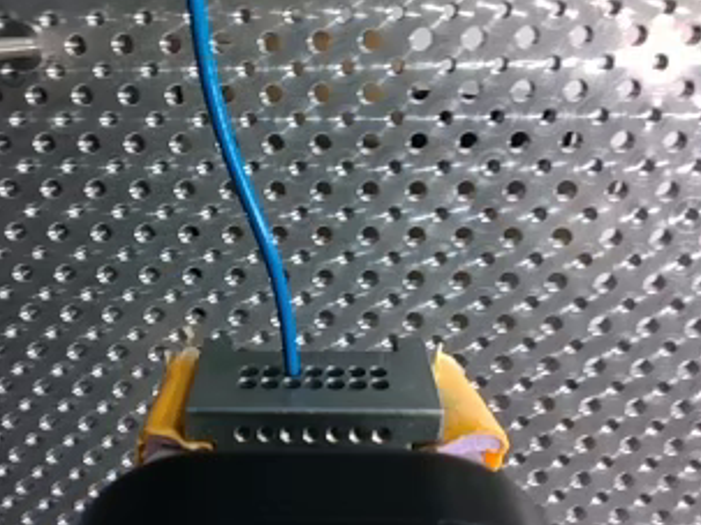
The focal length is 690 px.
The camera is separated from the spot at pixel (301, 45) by 279 millimetres.
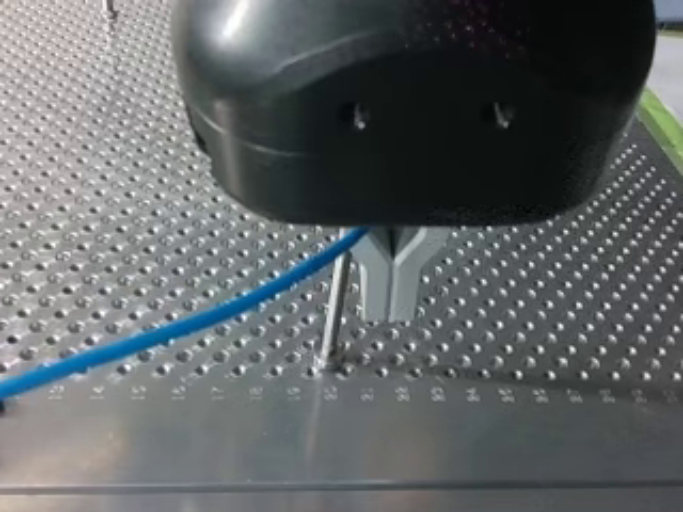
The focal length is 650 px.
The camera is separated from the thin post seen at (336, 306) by 337 millimetres.
